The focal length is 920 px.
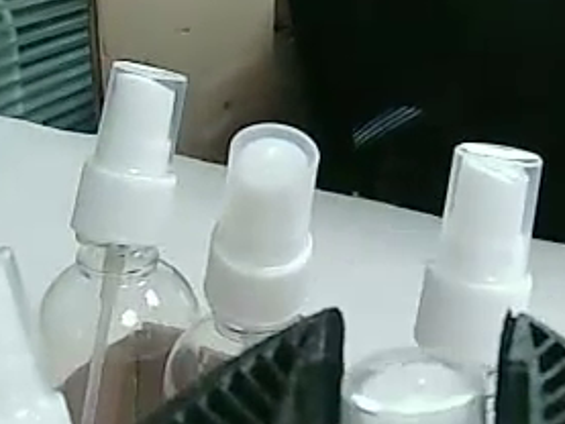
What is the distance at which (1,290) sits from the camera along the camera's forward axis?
0.159 meters

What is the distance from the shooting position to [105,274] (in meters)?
0.223

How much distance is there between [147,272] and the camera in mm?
229

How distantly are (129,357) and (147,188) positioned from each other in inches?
1.65

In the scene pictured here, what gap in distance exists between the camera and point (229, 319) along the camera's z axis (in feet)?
0.659

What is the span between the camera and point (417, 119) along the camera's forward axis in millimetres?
634

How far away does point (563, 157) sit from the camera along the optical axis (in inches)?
23.46

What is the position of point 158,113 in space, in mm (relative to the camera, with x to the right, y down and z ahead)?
(-28, -23, 217)

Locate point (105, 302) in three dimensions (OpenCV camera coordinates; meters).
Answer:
(-0.041, 0.021, 0.224)

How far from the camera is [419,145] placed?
0.643 m

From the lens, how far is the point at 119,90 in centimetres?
21.4

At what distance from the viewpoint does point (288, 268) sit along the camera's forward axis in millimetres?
194

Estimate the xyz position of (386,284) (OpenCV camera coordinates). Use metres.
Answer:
(0.050, 0.035, 0.441)
